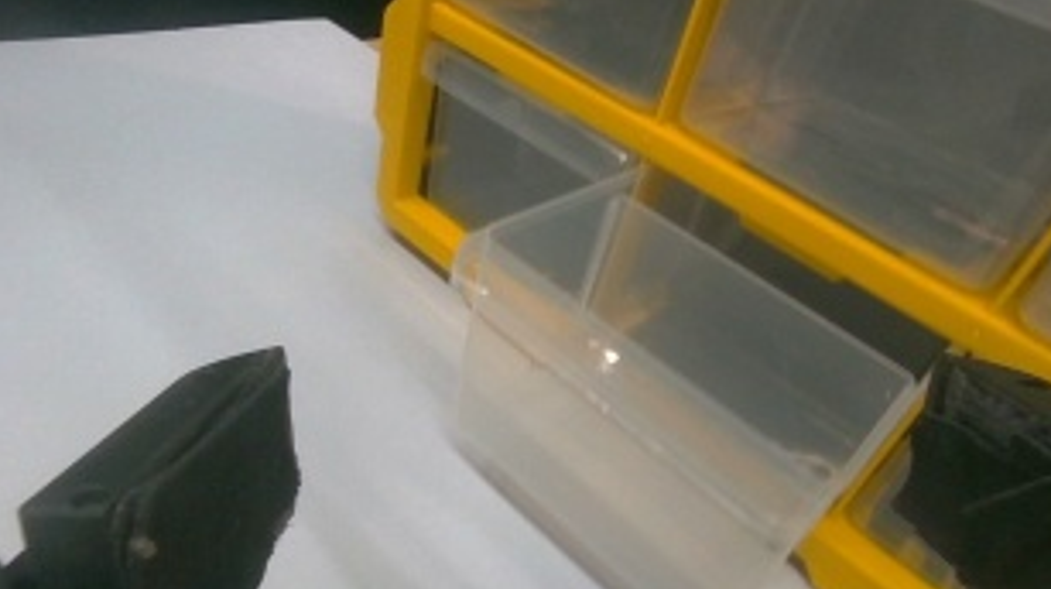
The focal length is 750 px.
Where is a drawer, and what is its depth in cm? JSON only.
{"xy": [676, 402], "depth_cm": 17.7}
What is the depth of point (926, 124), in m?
0.207
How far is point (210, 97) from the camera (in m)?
0.459
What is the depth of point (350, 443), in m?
0.278
